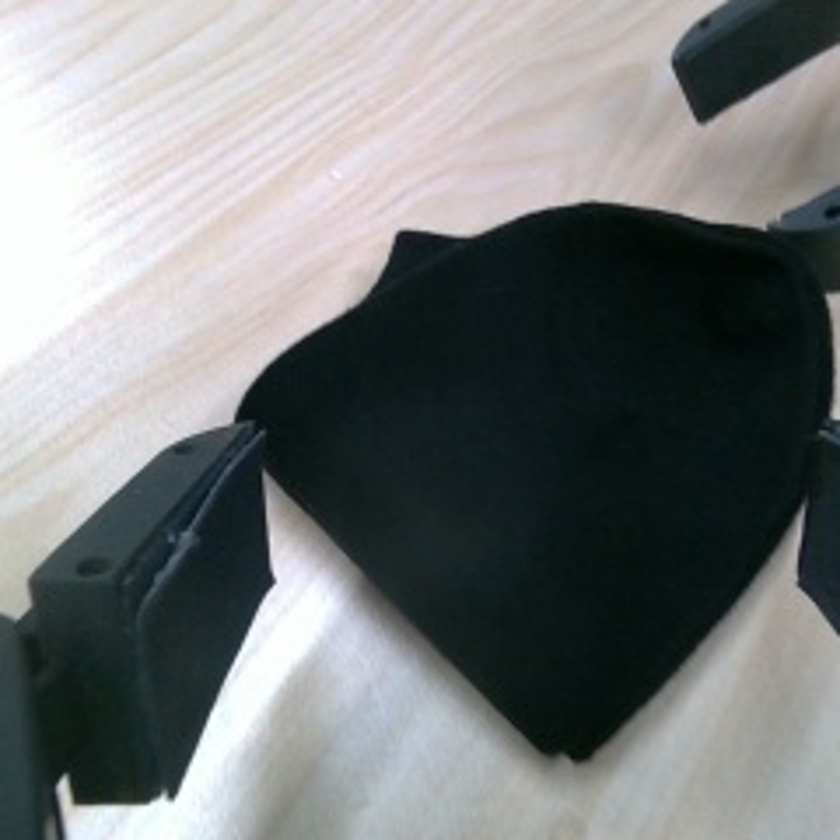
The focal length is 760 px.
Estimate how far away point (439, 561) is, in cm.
13.8
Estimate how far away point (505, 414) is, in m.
0.147
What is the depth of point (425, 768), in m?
0.125
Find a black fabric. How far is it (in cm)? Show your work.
Pixel: (547, 414)
Edge pixels: (392, 597), (759, 231)
Size in pixels = sqrt((759 - 392)^2 + (597 - 231)^2) = 518 px
True size ≈ 9.6 cm
Depth = focal length * true size / size in pixels = 760 * 9.6 / 518 = 14.1 cm
